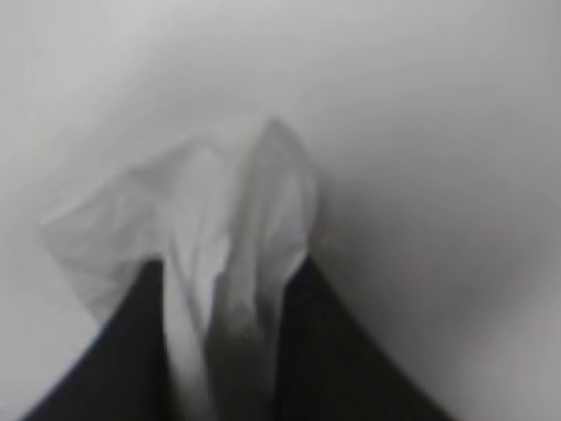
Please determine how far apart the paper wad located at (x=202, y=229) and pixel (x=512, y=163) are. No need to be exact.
5 cm
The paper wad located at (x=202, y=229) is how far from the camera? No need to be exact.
11 cm
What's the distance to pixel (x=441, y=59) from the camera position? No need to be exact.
11 cm
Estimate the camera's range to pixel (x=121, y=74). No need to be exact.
11 cm
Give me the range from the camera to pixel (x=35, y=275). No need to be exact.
12 cm
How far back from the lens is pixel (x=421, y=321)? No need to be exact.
12 cm
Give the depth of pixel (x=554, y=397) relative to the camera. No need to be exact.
12 cm
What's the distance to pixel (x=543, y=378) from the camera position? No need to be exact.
12 cm
